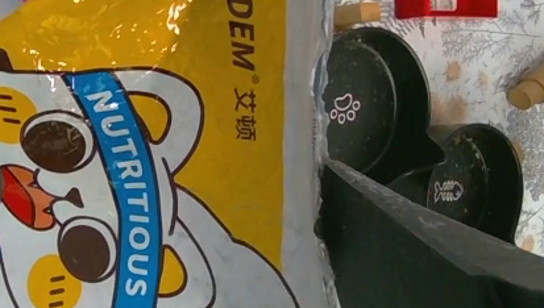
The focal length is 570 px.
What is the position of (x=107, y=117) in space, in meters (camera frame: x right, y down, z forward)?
(-0.055, -0.012, 0.184)

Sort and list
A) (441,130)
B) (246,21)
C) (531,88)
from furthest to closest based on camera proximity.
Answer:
(531,88), (441,130), (246,21)

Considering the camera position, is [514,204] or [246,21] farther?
[514,204]

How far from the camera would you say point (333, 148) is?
0.475 metres

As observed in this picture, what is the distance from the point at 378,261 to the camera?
115 mm

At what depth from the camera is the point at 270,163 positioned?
0.171 metres

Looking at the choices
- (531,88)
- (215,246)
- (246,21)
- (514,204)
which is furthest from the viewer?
(531,88)

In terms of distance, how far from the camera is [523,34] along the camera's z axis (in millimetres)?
647

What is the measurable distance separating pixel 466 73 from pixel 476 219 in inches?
5.58

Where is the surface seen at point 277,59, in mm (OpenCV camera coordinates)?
(1, -27, 161)

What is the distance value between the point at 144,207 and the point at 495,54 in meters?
0.519

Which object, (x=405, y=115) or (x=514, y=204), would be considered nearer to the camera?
(x=405, y=115)

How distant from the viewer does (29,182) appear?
0.195 meters

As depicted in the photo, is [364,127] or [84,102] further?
[364,127]

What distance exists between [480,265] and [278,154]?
86 millimetres

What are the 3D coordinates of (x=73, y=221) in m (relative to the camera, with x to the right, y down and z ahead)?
(-0.073, 0.025, 0.201)

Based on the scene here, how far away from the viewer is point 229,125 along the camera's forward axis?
6.98 inches

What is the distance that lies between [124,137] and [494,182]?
47.4 cm

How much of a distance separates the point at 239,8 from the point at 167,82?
0.034 meters

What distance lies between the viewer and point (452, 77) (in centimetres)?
58.8

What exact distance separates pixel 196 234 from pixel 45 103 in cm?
6.8

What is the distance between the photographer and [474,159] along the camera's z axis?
57.6cm

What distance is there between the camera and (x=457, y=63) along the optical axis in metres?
0.591
